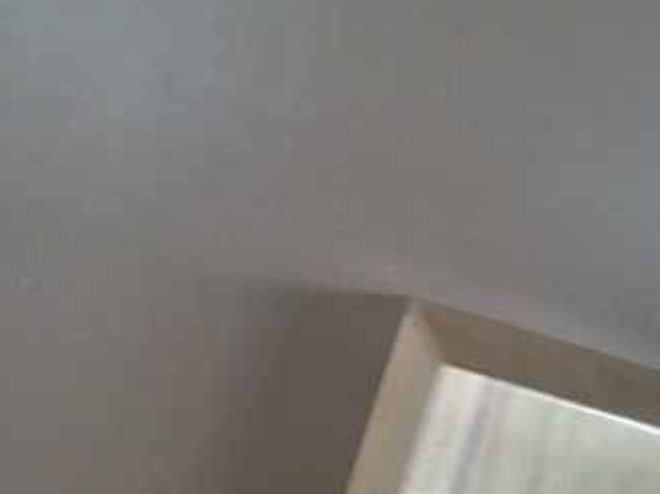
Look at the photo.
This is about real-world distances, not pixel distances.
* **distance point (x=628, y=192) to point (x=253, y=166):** 304 mm.
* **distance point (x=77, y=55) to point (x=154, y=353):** 252 mm.
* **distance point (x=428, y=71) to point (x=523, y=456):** 322 mm.
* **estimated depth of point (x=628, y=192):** 633 mm.
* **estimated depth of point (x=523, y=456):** 437 mm.
